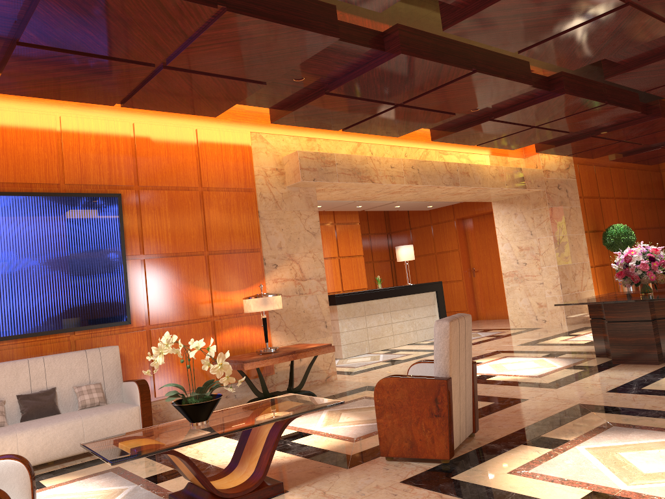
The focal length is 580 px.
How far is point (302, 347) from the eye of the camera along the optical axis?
6.92 metres

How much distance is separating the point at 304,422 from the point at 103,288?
8.42 feet

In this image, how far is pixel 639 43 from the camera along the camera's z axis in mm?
5626

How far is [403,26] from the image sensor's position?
5.26m

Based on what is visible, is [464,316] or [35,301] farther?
[35,301]

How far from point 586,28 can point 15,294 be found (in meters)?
5.90

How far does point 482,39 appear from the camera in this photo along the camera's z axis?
5.07m

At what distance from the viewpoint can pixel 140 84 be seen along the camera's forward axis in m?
5.28

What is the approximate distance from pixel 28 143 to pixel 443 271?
451 inches

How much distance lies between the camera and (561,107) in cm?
762

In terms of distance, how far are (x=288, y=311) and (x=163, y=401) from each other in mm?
1980

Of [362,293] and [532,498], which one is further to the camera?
[362,293]

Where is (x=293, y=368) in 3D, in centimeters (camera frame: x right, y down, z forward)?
(-48, 177, 718)

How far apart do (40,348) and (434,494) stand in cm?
424

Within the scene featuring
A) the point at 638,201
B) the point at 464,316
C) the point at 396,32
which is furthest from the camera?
the point at 638,201

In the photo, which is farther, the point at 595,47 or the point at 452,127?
the point at 452,127

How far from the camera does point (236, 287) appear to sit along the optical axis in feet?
23.7

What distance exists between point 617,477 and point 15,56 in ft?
16.4

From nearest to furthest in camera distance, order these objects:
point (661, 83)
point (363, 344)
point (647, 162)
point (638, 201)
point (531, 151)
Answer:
1. point (661, 83)
2. point (363, 344)
3. point (531, 151)
4. point (647, 162)
5. point (638, 201)

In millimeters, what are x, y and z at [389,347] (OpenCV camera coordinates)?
(1093, 2310, 10948)

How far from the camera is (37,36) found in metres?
4.11

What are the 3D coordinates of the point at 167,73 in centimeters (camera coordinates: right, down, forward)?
(-144, -133, 503)

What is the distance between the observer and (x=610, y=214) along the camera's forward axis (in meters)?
14.0
